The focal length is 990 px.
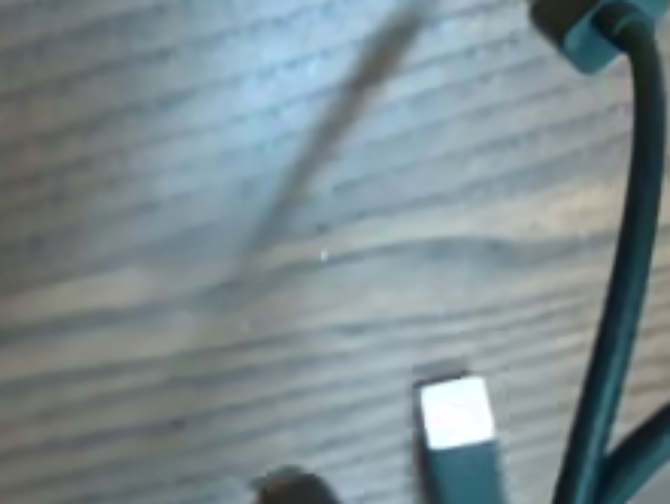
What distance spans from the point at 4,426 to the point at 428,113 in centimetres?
9.5

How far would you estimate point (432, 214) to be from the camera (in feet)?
0.651

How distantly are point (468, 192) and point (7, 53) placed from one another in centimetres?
8.5

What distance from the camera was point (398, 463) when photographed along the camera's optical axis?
0.675 feet

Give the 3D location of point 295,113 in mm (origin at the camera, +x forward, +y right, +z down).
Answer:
(191, -6, -26)

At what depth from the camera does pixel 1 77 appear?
0.596 ft

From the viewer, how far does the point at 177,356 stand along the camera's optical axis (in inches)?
7.65

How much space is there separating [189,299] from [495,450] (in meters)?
0.071

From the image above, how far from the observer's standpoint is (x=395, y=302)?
0.656ft

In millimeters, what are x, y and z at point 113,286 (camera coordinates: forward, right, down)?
(190, -38, 6)

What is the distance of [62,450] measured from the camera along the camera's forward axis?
0.193 metres

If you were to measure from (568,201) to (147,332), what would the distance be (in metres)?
0.086

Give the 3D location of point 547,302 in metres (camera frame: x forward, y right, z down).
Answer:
(0.206, 0.045, 0.011)

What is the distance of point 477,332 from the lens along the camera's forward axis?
204mm

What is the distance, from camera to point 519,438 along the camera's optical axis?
0.210 metres

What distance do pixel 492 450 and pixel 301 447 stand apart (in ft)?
0.132

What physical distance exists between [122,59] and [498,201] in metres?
0.075

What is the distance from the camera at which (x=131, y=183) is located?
0.188 m
